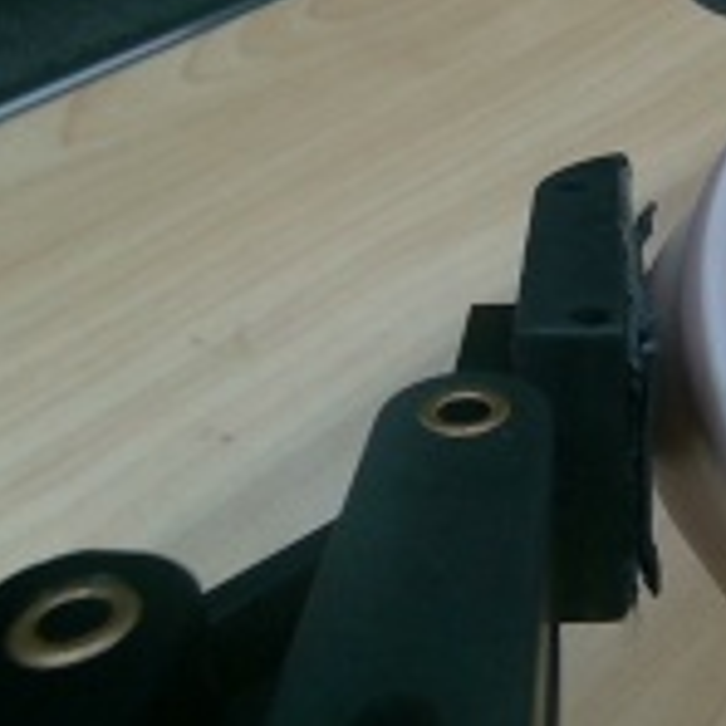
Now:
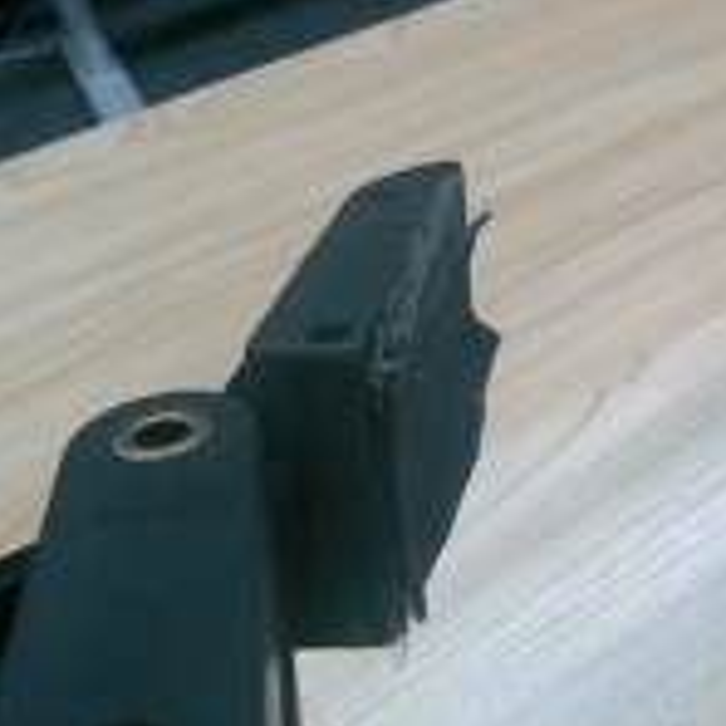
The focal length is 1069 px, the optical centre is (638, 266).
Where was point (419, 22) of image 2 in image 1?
[108, 102]
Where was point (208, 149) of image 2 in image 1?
out of view
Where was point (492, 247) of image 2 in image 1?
hidden
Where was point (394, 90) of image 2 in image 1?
[70, 252]
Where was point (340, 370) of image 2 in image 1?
on the gripper
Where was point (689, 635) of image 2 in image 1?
out of view
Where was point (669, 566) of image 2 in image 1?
out of view
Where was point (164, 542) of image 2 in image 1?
on the gripper
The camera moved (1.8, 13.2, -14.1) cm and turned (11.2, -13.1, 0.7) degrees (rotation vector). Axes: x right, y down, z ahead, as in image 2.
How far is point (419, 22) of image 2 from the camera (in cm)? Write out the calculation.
Match in image 1: (108, 102)
Lens distortion: small
With the camera's turn undone = (108, 102) rotated by (-11.2, 13.1, -0.7) degrees = (389, 322)
Disparity in y = 322 − 22 = 300 px
Pixels from centre = 322 − 266 = 56 px
Depth = (focal length × move down − pixels from centre × move ahead) ÷ disparity = (1069 × 13.2 − 56 × (-14.1)) ÷ 300 = (14110.8 − (-789.6)) ÷ 300 = 14900.4 ÷ 300 = 49.7 cm
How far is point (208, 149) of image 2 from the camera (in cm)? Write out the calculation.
Match in image 1: out of view, so can't triangulate
Depth by eye ≈ 42.5 cm
